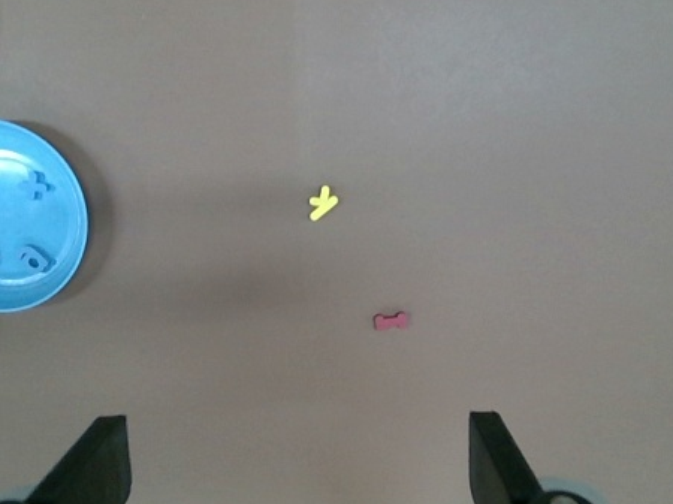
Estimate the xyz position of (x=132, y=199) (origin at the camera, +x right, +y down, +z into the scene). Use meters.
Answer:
(-0.212, -0.055, 0.596)

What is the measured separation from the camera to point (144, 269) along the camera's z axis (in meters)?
0.61

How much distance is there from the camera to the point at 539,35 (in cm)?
54.6

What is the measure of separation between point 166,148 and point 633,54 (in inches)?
18.55

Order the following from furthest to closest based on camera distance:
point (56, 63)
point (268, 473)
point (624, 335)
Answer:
point (268, 473), point (624, 335), point (56, 63)

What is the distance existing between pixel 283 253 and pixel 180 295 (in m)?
0.12

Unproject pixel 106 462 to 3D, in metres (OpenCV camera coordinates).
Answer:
(-0.054, 0.049, 0.138)

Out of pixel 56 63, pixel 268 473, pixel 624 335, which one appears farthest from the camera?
pixel 268 473

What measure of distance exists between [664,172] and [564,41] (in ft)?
0.55

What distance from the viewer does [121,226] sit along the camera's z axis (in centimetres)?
60.3

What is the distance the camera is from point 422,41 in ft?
1.81

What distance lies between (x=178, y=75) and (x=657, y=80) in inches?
18.58

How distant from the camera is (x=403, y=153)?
57.7 centimetres

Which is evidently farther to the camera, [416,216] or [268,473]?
[268,473]

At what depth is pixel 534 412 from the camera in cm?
63.8

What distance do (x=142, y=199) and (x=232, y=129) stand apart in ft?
0.39

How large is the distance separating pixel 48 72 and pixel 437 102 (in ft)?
1.28

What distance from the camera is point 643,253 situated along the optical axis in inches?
23.36

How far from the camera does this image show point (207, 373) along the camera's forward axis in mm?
639

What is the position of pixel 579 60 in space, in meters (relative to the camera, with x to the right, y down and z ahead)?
(0.237, -0.187, 0.551)

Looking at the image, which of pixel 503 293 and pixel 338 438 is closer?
pixel 503 293

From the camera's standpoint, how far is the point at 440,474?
66.0 centimetres
